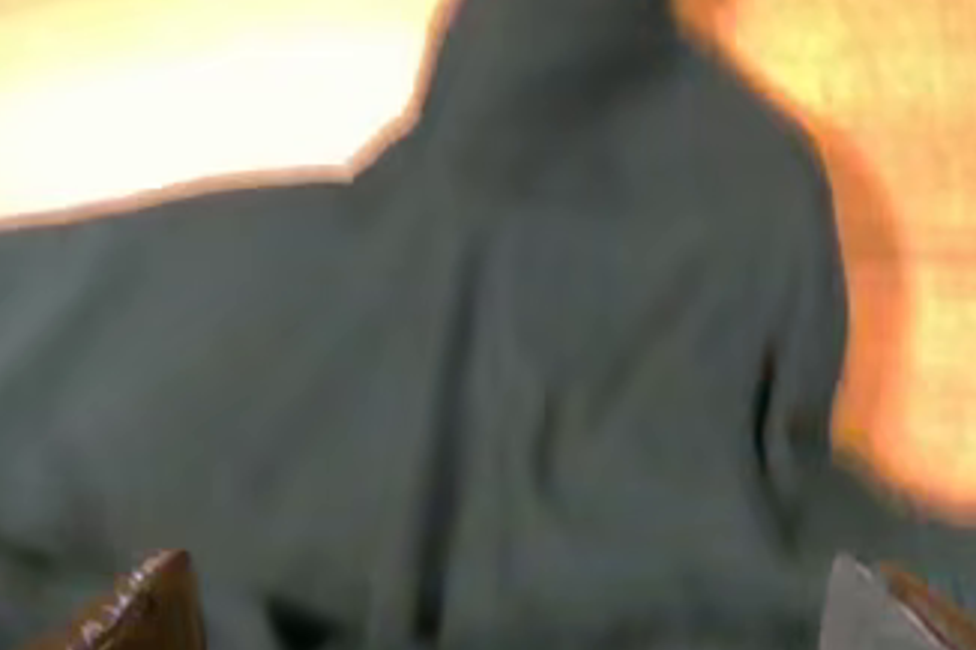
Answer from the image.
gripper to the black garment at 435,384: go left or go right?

left

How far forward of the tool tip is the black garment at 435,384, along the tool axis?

roughly 22.1 cm

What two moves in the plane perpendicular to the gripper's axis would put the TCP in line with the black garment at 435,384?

left: 3.7 cm; down: 11.7 cm

